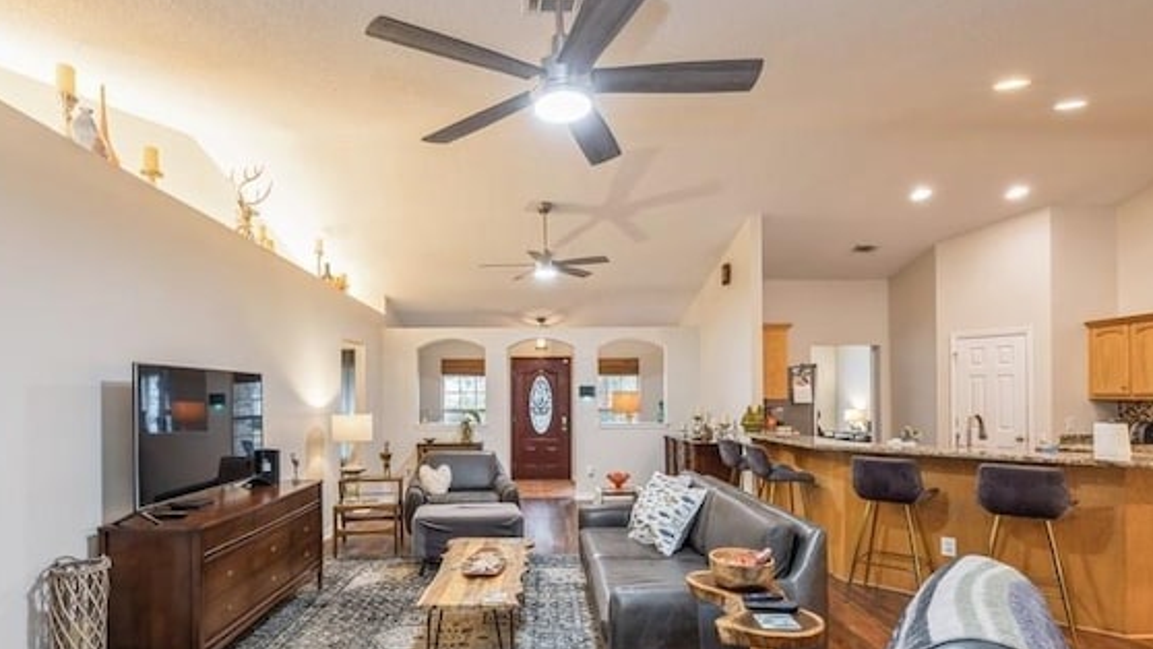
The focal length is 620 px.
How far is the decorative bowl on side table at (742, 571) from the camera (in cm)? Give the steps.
Endpoints: (708, 569), (775, 569)
Physical span ≈ 23.0 cm
Span in pixels = 775 - 708 = 67 px
Depth = focal length · physical span / span in pixels = 620 · 23.0 / 67 = 212.8 cm
